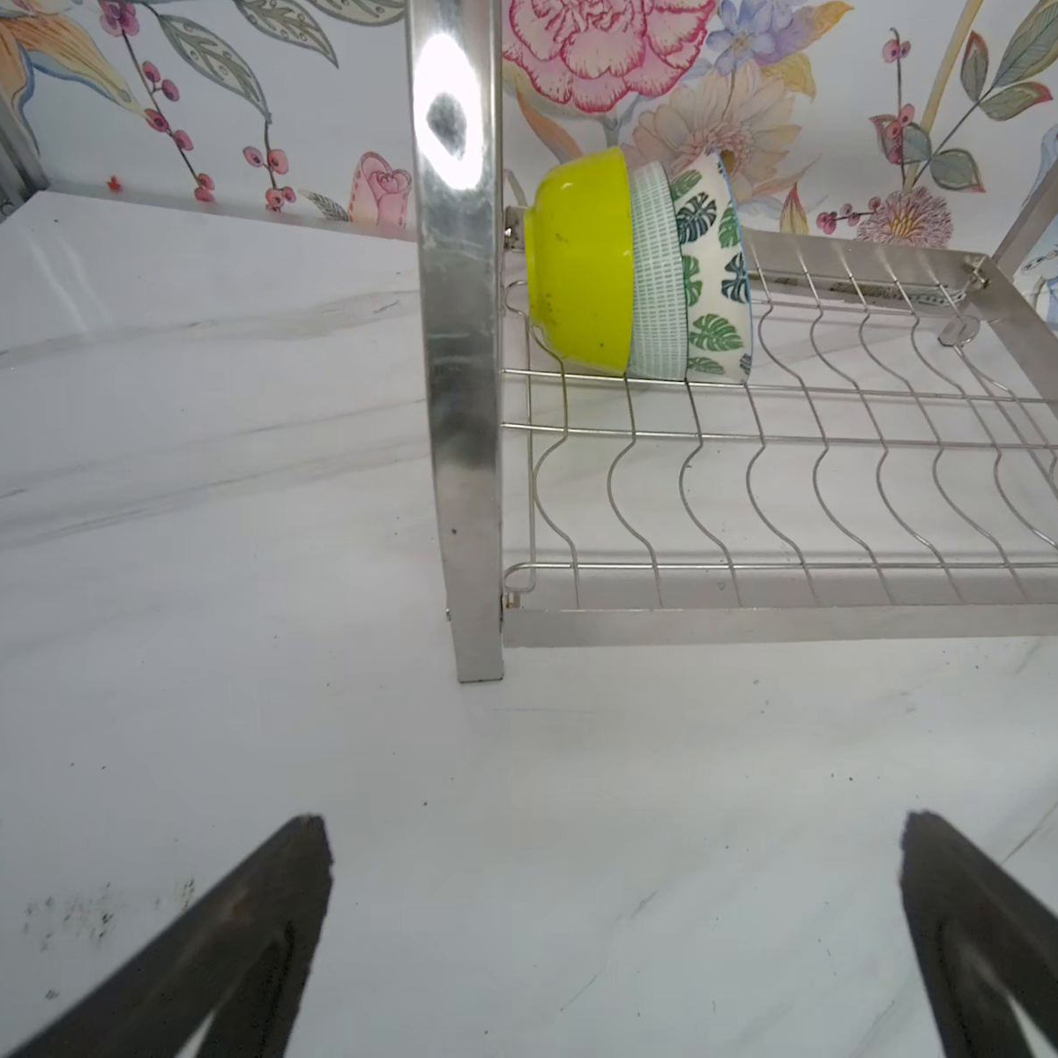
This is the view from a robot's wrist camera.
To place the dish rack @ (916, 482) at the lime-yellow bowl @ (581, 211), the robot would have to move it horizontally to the left in the image.
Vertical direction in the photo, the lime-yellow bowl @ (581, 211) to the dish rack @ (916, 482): down.
